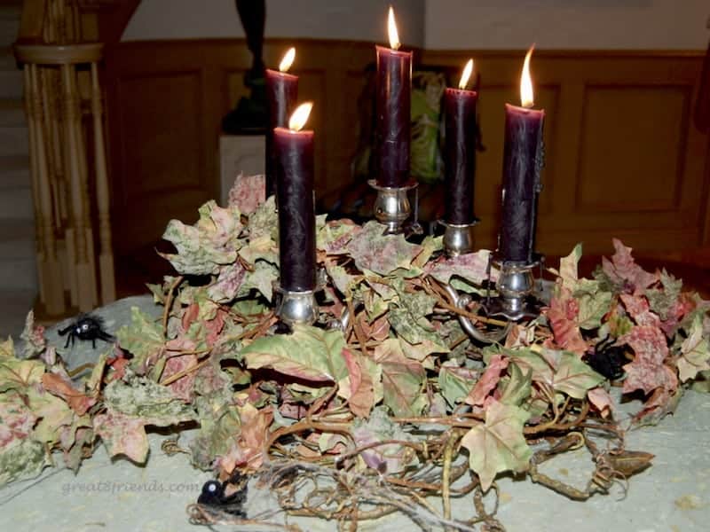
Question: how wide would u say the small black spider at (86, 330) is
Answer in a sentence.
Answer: It measures about 0.04 meters.

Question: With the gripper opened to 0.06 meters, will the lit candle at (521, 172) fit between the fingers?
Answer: yes

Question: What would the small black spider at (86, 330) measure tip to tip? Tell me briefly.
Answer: Estimated 0.06 meters.

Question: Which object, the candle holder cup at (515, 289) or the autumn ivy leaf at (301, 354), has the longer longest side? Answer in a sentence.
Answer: It'd be the autumn ivy leaf.

